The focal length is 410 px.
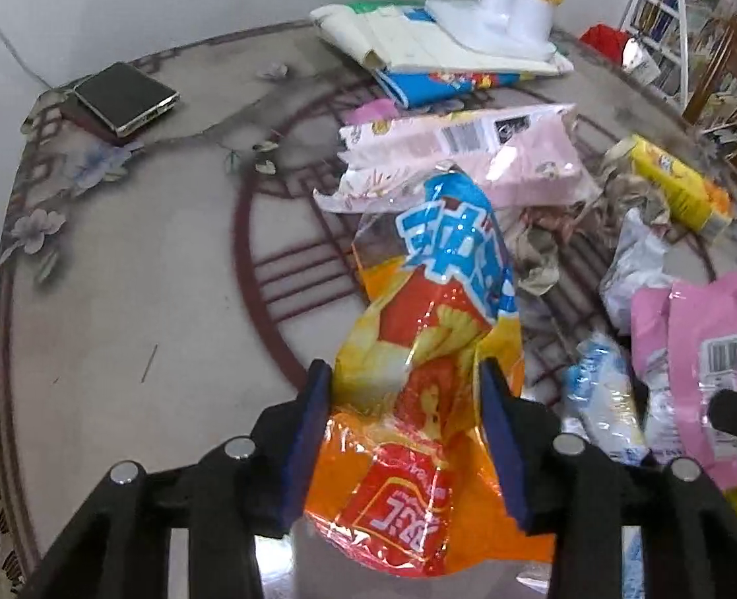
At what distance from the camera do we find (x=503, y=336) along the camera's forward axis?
123 mm

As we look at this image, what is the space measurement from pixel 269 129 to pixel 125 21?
0.316 meters

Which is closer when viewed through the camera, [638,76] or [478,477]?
[478,477]

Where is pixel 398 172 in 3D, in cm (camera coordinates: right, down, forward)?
(1.8, -8.0, 24.7)

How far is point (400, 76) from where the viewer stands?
363 mm

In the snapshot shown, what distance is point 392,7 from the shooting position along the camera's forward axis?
470 millimetres

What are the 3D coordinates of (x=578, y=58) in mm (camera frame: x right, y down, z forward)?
(333, -386, 507)

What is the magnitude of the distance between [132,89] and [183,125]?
9.1cm

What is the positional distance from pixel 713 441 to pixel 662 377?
0.043 metres

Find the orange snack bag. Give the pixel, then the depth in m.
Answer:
(435, 413), 0.113 m

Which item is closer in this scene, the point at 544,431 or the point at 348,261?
the point at 544,431

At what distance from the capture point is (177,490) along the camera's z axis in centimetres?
7.3

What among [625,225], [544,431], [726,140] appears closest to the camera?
[544,431]

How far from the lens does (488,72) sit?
38.7 centimetres

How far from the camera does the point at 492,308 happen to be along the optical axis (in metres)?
0.117

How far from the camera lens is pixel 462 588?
0.537 feet

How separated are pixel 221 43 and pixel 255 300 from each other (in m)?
0.408

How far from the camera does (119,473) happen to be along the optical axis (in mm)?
68
